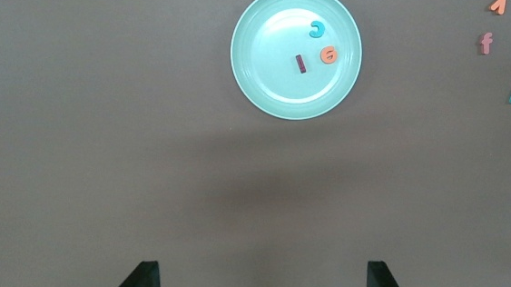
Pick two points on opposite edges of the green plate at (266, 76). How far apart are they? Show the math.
True size ≈ 19.7 cm
Edge pixels: (230, 52), (361, 52)
Size in the image = 361 - 230 = 131 px
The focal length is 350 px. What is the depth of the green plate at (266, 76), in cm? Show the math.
Depth = focal length · true size / size in the image = 350 · 19.7 / 131 = 52.6 cm
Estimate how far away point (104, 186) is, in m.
0.59
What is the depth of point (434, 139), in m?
0.60
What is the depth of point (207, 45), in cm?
54.6
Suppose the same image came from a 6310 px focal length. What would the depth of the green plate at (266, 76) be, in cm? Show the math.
Depth = focal length · true size / size in the image = 6310 · 19.7 / 131 = 948.9 cm
